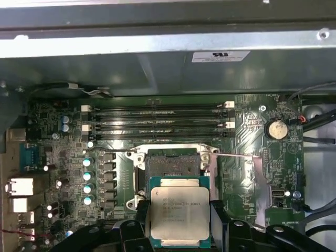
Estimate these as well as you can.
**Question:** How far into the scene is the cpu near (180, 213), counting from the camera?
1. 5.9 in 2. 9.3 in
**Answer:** 1.

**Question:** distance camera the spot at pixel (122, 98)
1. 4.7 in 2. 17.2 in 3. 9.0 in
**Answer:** 3.

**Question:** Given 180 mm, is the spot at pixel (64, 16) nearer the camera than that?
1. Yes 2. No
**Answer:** 1.

